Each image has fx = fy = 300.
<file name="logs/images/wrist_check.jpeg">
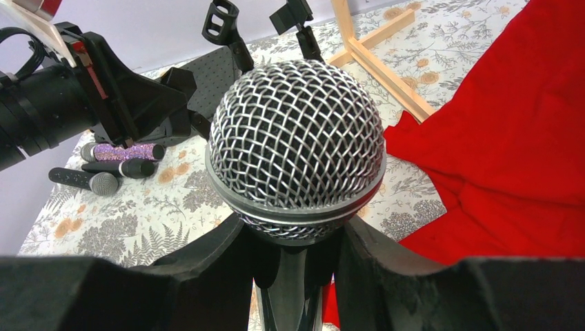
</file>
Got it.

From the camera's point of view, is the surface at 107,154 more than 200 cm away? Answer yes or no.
No
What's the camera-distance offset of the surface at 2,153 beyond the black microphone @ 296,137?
That's about 13.9 cm.
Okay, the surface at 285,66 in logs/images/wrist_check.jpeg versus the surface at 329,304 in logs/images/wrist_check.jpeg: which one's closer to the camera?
The surface at 285,66 in logs/images/wrist_check.jpeg, by the look of it.
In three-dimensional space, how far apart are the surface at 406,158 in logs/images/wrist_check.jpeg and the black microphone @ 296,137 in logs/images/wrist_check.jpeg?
Estimated: 38.6 cm.
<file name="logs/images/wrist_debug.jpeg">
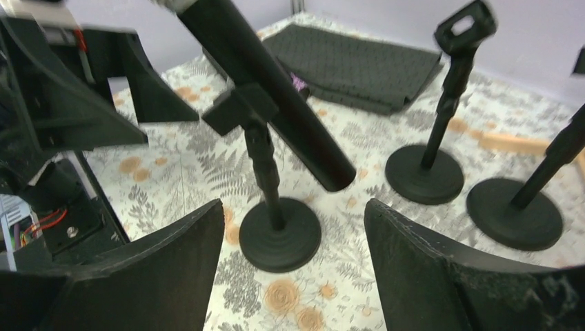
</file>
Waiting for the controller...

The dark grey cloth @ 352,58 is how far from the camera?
The dark grey cloth @ 352,58 sits about 67.1 cm away.
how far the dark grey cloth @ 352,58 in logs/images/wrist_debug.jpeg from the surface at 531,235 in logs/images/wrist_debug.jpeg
About 48.0 cm apart.
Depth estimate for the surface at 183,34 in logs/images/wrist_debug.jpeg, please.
The depth is 75.0 cm.
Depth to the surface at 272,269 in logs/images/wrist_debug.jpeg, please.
About 36.4 cm.
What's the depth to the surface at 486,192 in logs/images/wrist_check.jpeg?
33.3 cm.
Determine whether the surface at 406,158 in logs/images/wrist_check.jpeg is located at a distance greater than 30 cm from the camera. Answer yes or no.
Yes
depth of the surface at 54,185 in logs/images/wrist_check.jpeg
I'd say 75.2 cm.
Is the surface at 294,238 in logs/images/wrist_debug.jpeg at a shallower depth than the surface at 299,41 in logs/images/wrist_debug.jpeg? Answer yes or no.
Yes
